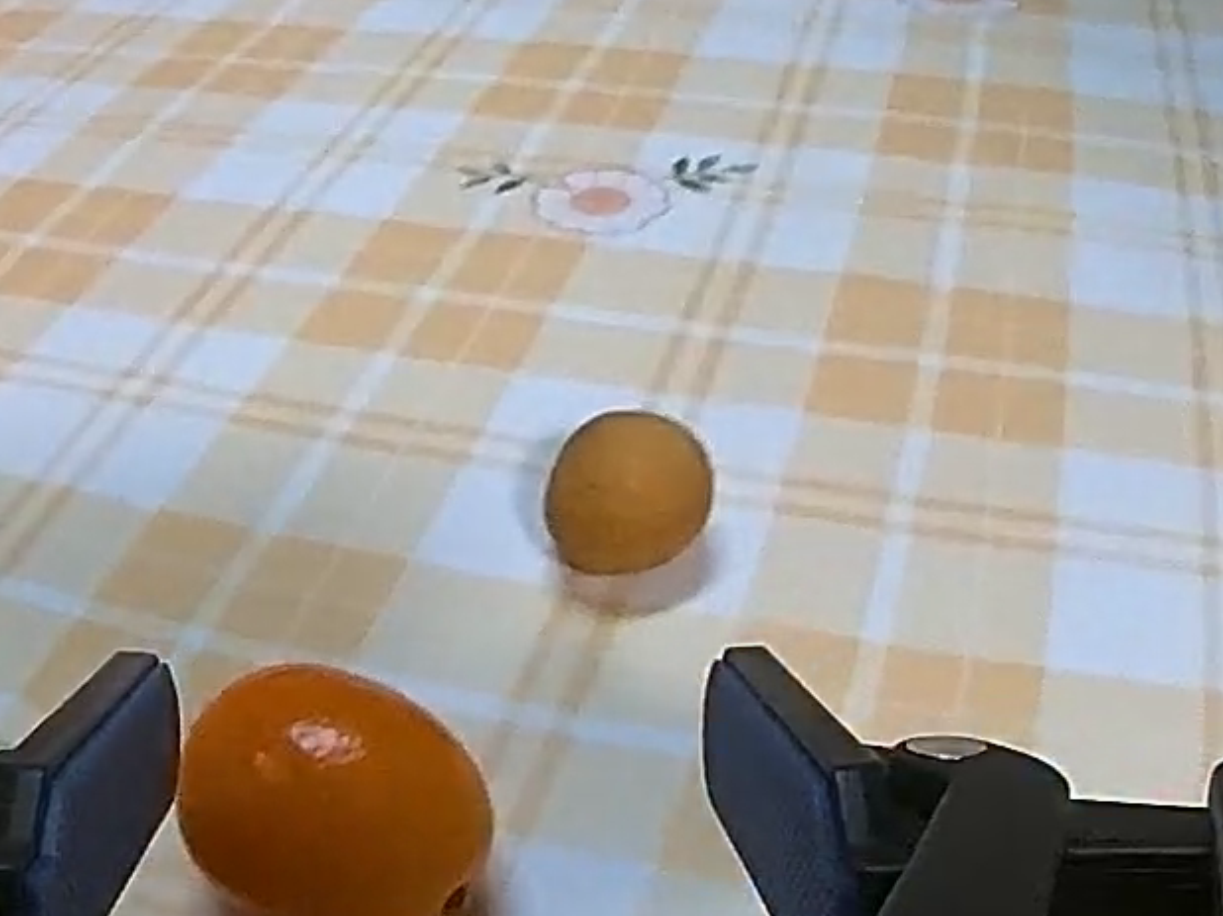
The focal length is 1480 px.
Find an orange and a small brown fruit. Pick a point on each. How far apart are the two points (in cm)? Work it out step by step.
Orange: pixel (335, 802), depth ≈ 16.4 cm
Small brown fruit: pixel (628, 491), depth ≈ 23.1 cm
Difference across the image ≈ 5.1 cm
Depth difference = 23.1 - 16.4 = 6.7 cm
Distance = sqrt(difference across the image^2 + depth difference^2) = sqrt(5.1^2 + 6.7^2) = 8.4 cm
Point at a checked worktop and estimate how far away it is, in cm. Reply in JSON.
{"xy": [1103, 333], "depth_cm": 28.1}
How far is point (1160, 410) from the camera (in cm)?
26.0
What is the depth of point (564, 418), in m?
0.28
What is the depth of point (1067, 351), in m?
0.28
